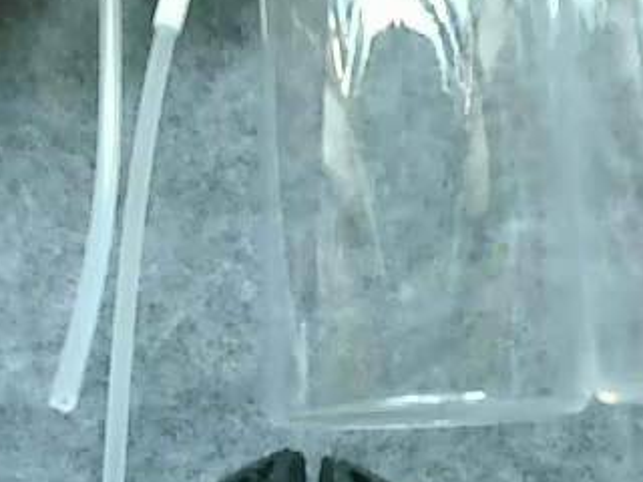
Query: Camera-to-spot at column 195, row 139 range?
[a] 10.5 centimeters [b] 20.9 centimeters [c] 7.5 centimeters [d] 14.8 centimeters
Result: [d]
Query: How far is the spot at column 290, row 143 from where the picture was taken?
[a] 14.7 centimeters [b] 26.8 centimeters [c] 8.0 centimeters [d] 48.9 centimeters
Result: [a]
Query: Tell me how far into the scene the spot at column 125, row 113 sits, measured from the camera.
[a] 15.0 centimeters [b] 22.3 centimeters
Result: [a]
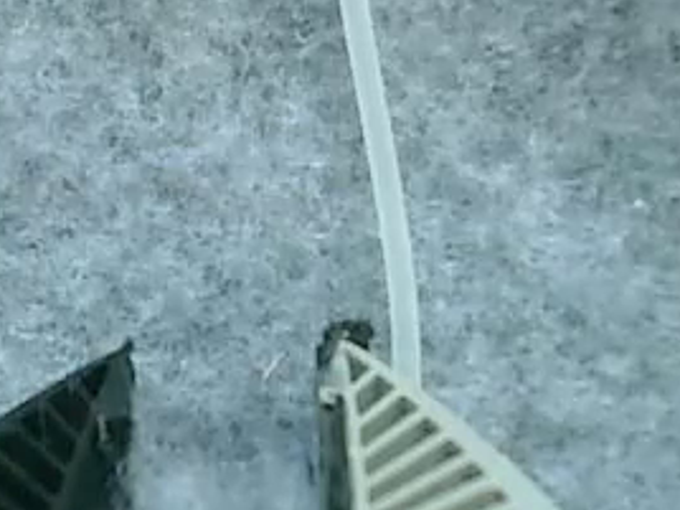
Query: Camera-to-spot at column 44, row 194 range?
[a] 13.1 centimeters [b] 24.0 centimeters
Result: [a]
Query: How far is the spot at column 592, row 392 from where the picture was taken?
[a] 24.0 centimeters [b] 7.3 centimeters [c] 13.2 centimeters
Result: [c]
Query: Tell me how far into the scene the spot at column 498, row 252 sits, measured from the camera.
[a] 22.7 centimeters [b] 13.2 centimeters
Result: [b]
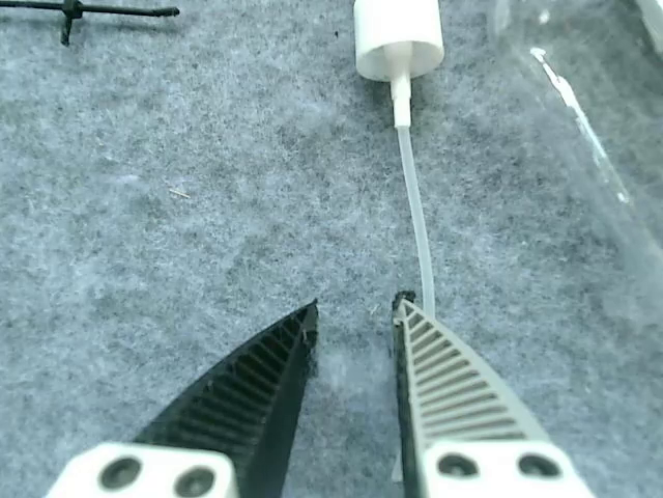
Query: Camera-to-spot at column 257, row 422 range?
[a] 42.9 centimeters [b] 8.9 centimeters [c] 4.1 centimeters [d] 19.5 centimeters
Result: [b]
Query: How far is the spot at column 502, row 44 from where the picture was taken?
[a] 4.5 centimeters [b] 12.9 centimeters [c] 7.6 centimeters [d] 2.7 centimeters
Result: [b]
Query: Tell me how far into the scene the spot at column 149, row 215 sits, measured from the camera.
[a] 9.5 centimeters [b] 6.4 centimeters [c] 14.0 centimeters
Result: [c]
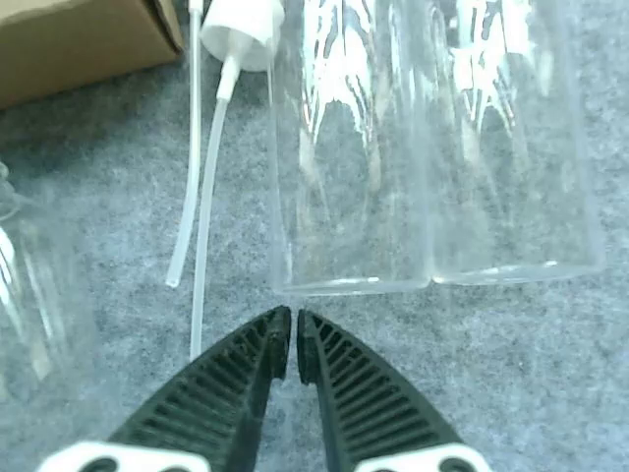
Query: Camera-to-spot at column 206, row 271 range?
[a] 14.0 centimeters [b] 6.6 centimeters [c] 3.1 centimeters [d] 29.5 centimeters
Result: [a]
Query: How far is the spot at column 597, row 383 from where the picture was taken?
[a] 8.7 centimeters [b] 13.3 centimeters
Result: [b]
Query: Tell me how far into the scene the spot at column 200, row 52 sits, measured from the camera.
[a] 15.1 centimeters [b] 28.6 centimeters
Result: [a]
